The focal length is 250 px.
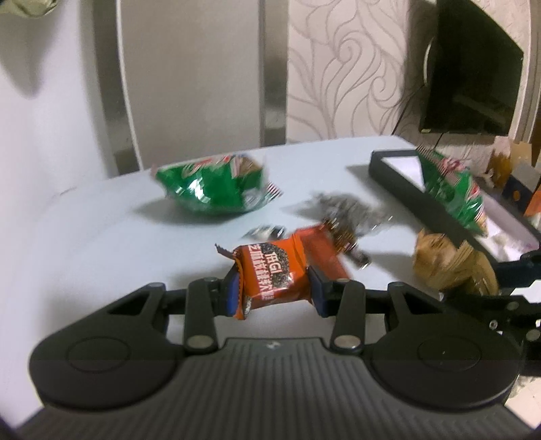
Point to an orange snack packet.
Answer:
(271,274)

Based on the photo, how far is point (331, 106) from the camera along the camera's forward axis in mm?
612

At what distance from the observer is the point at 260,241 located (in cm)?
27.0

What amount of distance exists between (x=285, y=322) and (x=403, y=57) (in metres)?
0.770

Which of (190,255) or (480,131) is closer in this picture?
(190,255)

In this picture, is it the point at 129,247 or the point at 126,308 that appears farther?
the point at 129,247

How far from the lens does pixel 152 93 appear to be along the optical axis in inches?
16.24

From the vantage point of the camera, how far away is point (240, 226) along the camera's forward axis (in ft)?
0.959

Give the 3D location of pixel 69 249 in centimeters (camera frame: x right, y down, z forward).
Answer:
(-26.8, 5.4, 24.4)

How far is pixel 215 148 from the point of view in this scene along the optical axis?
525mm

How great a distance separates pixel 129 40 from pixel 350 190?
481mm

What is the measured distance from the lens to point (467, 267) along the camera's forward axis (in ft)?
0.535

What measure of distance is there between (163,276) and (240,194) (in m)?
0.115

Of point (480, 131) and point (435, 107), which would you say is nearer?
point (435, 107)

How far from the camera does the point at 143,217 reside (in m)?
0.301

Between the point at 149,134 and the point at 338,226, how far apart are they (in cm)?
41.6

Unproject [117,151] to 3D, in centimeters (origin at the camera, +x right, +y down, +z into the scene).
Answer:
(-32.6, -11.7, 44.1)

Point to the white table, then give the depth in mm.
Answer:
(101, 237), 266 mm

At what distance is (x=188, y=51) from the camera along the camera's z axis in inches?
15.39
